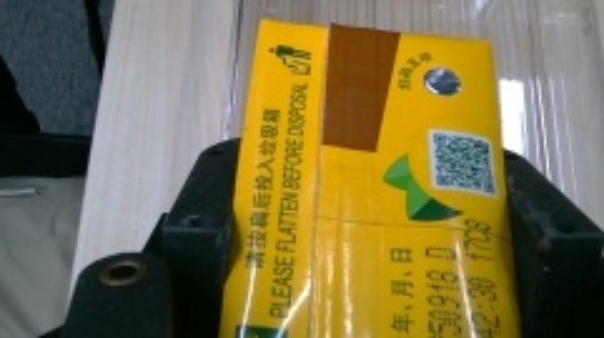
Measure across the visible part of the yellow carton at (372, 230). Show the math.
Actual span: about 3.9 cm
Edge pixels: (236, 230), (507, 230)
Apparent span = 507 - 236 = 271 px
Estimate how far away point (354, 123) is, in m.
0.085
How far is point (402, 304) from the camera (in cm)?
7.4
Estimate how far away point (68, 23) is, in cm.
102.1
